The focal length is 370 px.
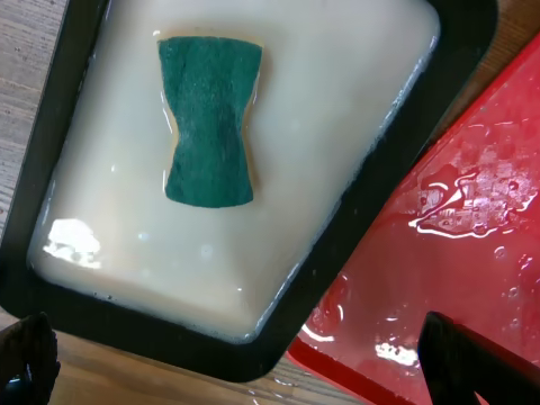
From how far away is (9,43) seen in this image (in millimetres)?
185

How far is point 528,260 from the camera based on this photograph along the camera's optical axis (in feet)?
0.954

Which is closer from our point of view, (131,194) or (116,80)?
(116,80)

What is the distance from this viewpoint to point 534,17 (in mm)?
222

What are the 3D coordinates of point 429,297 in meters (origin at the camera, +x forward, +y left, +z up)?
(0.291, -0.122, -0.073)

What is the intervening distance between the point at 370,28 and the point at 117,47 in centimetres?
14.1

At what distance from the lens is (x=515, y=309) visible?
308 millimetres

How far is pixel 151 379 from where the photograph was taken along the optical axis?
0.957ft

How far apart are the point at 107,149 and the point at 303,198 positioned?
0.127m

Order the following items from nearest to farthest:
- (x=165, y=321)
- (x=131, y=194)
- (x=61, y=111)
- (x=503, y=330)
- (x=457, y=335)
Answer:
(x=457, y=335)
(x=61, y=111)
(x=131, y=194)
(x=165, y=321)
(x=503, y=330)

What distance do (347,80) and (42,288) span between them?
0.235 metres

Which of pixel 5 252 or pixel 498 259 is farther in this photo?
pixel 498 259

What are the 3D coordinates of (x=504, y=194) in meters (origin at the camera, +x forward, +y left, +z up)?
(0.265, -0.161, 0.006)

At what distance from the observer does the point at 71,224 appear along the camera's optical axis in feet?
0.743

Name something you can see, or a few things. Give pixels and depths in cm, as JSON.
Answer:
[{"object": "green sponge", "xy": [209, 118], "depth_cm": 20.2}]

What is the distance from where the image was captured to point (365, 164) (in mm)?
238

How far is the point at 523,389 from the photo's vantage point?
2.56 inches

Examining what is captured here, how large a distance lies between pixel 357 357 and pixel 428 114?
0.659ft
